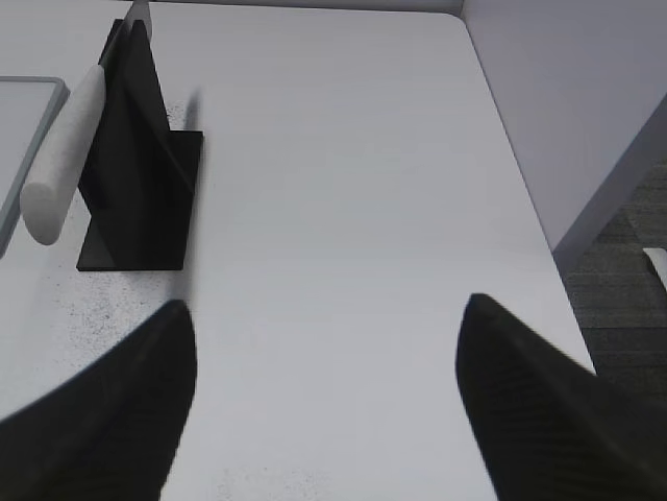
How far is the spot at pixel (520, 113) located from the spot at pixel (192, 36) in cm? Roughly is fine.
That's roughly 37 cm.
How far is the spot at pixel (422, 279) located from the spot at pixel (327, 142) in cm? Roughly is fine.
That's roughly 17 cm.
How far is the spot at pixel (231, 364) located from the spot at pixel (149, 486) in cm? Roughly is fine.
That's roughly 27 cm.
what is distance of the spot at pixel (327, 142) to the camera
(in cm) Roughly is fine.
The spot at pixel (327, 142) sits about 50 cm away.
Would the spot at pixel (149, 486) be farther from the viewpoint than the spot at pixel (192, 36)?
nope
Find the depth of the spot at pixel (520, 113). (in cm) Roughly is fine.
Close to 50 cm.
please estimate depth for the spot at pixel (143, 140)
(in cm) Roughly is fine.
About 39 cm.
Checking: how far is the spot at pixel (231, 364) from my camera right now in cm? Roughly is fine.
Around 36 cm.
